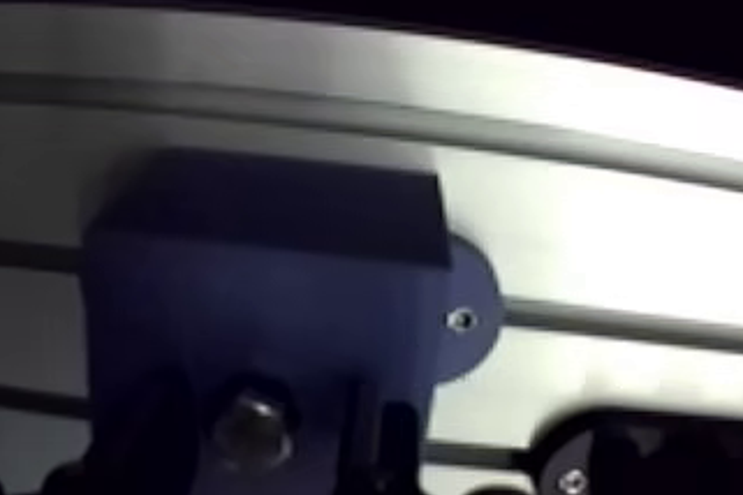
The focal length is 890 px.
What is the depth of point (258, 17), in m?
0.217
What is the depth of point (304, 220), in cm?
18.8
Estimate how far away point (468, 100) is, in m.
0.228
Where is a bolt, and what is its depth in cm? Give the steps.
Location: (251, 431)
Edge pixels: (226, 407), (281, 463)
Span in the image = √((281 − 226)² + (463 − 407)²) = 78 px
Physical span ≈ 1.6 cm
Distance = focal length × physical span / span in the image = 890 × 1.6 / 78 = 18.3 cm
